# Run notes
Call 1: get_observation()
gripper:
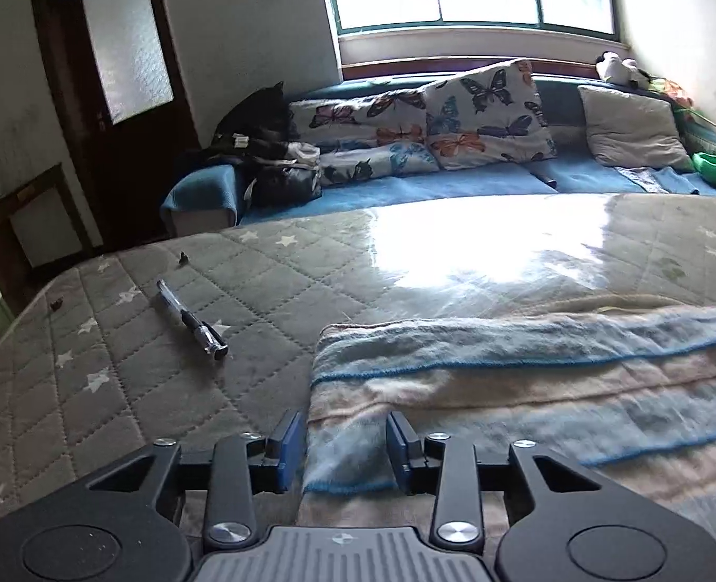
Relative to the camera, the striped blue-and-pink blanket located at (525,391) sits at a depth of 18.9 cm.
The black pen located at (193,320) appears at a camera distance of 27.9 cm.
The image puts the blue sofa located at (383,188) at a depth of 115.2 cm.
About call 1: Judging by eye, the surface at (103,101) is 166.9 cm from the camera.
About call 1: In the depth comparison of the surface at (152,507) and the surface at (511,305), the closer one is the surface at (152,507).
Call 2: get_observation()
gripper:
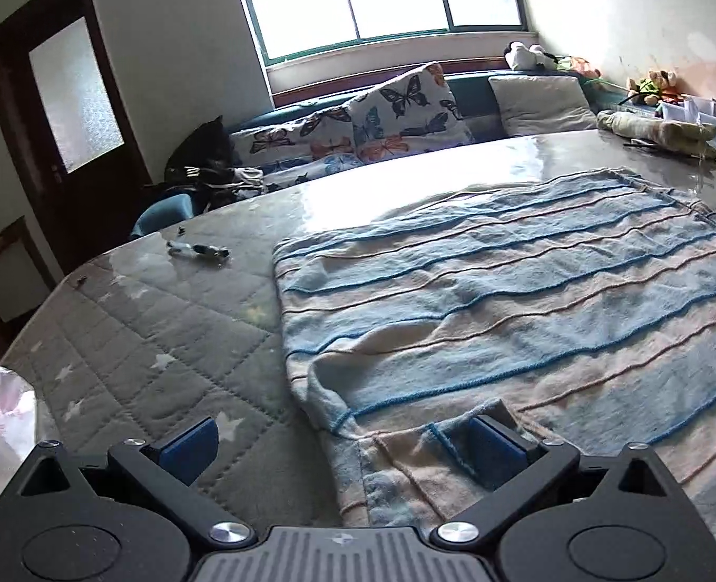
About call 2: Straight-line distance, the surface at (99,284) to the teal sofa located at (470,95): 203.9 cm.
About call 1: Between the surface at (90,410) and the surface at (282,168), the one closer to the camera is the surface at (90,410).
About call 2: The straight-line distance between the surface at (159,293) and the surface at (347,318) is 23.1 cm.
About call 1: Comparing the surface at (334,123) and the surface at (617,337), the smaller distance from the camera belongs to the surface at (617,337).
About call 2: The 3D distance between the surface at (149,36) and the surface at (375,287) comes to 220.4 cm.
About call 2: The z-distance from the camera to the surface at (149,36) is 156.9 cm.
